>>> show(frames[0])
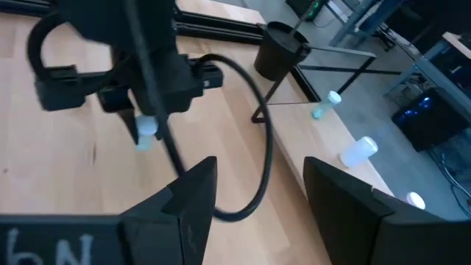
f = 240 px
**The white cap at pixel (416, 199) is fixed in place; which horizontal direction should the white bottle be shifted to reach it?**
Right.

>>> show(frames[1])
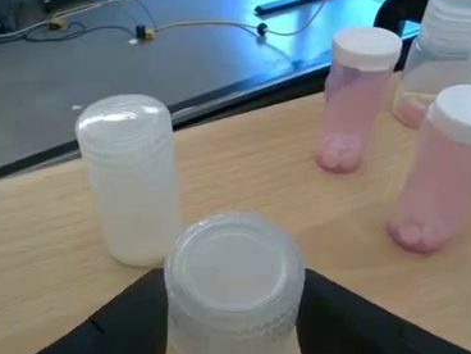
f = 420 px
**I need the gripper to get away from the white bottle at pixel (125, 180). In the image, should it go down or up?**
Down.

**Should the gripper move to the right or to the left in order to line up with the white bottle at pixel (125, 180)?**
Left.

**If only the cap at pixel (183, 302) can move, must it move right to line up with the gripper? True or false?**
True.

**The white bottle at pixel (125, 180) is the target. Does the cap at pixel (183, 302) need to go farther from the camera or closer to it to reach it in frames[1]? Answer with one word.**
Farther.

